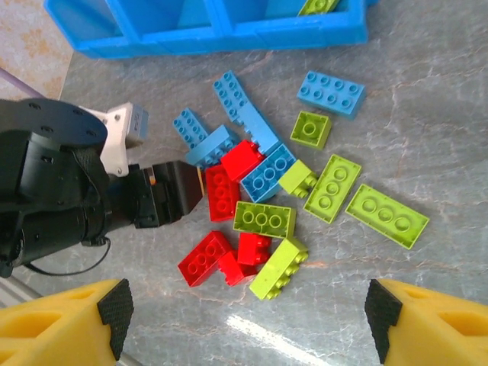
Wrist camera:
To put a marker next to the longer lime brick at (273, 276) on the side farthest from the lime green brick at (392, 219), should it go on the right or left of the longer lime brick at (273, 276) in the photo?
left
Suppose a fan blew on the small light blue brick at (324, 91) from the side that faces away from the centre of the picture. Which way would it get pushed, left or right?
left
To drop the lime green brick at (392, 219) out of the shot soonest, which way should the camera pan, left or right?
left
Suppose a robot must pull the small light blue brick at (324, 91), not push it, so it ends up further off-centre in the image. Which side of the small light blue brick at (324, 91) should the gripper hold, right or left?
right
